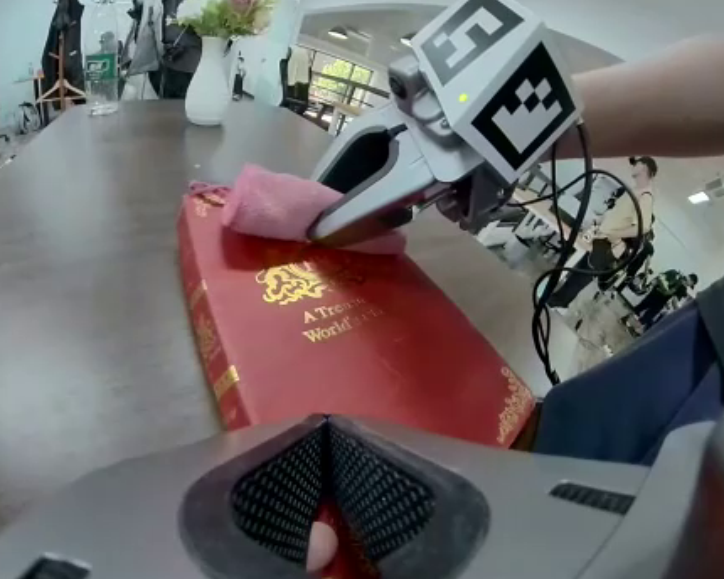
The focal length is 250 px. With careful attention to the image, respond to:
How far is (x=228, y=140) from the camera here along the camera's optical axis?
43.2cm

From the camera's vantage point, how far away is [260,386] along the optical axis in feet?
0.346

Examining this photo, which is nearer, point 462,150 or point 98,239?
point 462,150

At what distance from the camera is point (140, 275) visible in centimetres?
16.0

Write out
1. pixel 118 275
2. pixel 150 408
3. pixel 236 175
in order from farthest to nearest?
1. pixel 236 175
2. pixel 118 275
3. pixel 150 408

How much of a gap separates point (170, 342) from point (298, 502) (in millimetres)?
127

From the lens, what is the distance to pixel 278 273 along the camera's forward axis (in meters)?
0.161

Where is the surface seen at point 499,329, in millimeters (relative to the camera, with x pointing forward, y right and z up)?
(303, 173, -49)

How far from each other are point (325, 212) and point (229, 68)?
0.589m

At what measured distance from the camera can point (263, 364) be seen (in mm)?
114

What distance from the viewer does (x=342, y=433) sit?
9.5 centimetres

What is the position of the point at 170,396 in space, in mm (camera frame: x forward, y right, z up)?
(117, -110, -64)

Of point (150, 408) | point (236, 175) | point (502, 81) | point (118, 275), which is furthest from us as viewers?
point (236, 175)

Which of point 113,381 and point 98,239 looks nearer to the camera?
point 113,381

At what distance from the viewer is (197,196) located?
17.8 cm

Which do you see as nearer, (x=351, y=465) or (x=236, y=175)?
(x=351, y=465)

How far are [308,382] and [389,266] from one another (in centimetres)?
12.4

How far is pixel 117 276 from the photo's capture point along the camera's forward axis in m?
0.149

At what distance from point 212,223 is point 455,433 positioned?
20.9 centimetres

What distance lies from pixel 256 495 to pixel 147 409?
0.099 metres

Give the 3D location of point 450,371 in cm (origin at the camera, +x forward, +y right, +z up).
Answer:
(15.4, 5.6, -5.1)

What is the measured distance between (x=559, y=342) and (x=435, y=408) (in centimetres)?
34.7

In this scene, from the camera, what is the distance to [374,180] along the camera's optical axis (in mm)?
160
